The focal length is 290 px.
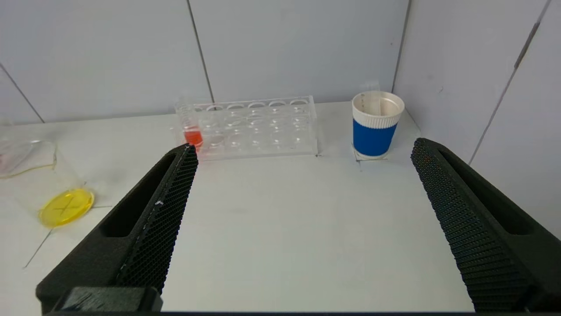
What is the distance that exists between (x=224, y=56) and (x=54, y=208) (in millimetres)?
382

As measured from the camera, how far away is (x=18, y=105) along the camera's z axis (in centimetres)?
61.7

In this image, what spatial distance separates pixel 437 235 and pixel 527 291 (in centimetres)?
33.4

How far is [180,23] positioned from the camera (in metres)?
0.521

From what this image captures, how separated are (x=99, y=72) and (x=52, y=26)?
10.0 cm

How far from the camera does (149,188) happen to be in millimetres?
98

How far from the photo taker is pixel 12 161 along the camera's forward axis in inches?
20.45

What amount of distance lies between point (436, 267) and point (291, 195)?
0.206 meters

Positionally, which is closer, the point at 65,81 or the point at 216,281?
the point at 216,281

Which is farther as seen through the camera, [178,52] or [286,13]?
[178,52]

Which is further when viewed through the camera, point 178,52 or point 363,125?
point 178,52

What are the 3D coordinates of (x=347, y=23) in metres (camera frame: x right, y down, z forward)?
(0.121, -0.259, 0.534)

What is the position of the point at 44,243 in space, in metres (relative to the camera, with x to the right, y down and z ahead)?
(-0.329, 0.112, 0.391)

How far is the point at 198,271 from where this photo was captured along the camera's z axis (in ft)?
1.130

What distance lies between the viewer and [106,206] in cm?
43.4

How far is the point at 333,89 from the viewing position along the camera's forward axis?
2.035ft

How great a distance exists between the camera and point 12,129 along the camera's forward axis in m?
0.632

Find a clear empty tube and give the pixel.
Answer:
(371,94)
